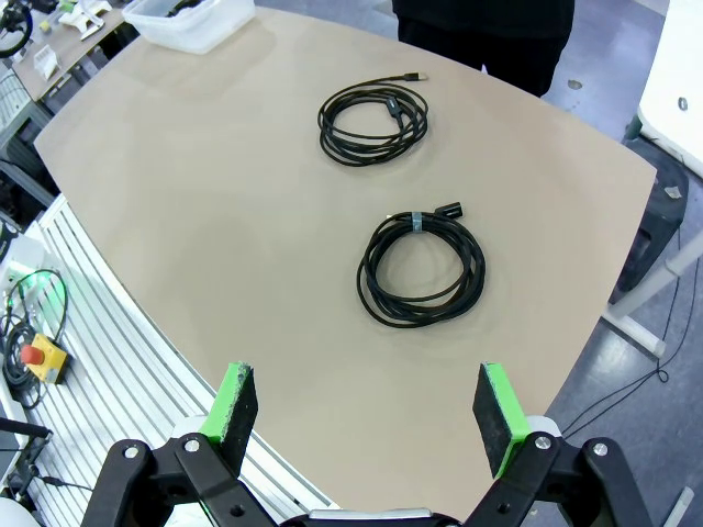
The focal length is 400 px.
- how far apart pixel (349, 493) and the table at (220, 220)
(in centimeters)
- Approximately 38.3 cm.
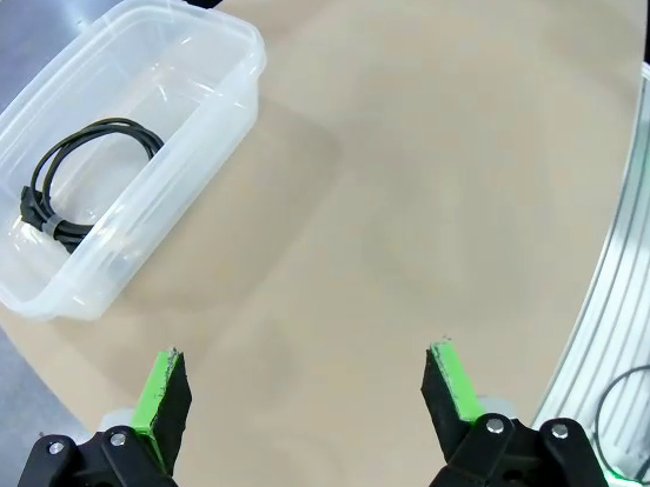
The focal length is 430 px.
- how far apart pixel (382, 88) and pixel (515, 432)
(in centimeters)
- Approximately 44.7 cm.
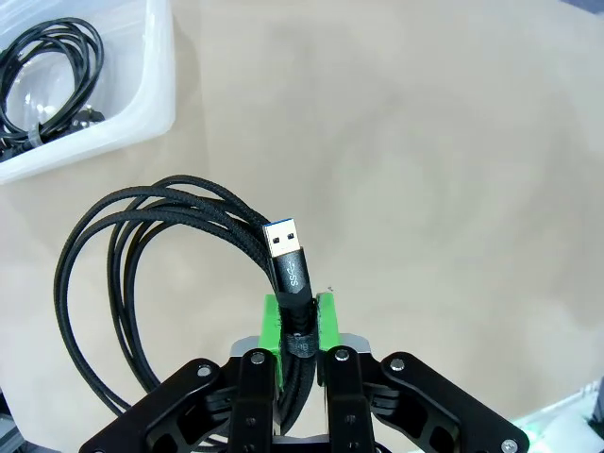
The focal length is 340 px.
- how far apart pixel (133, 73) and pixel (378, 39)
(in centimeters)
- Approximately 26.9 cm.
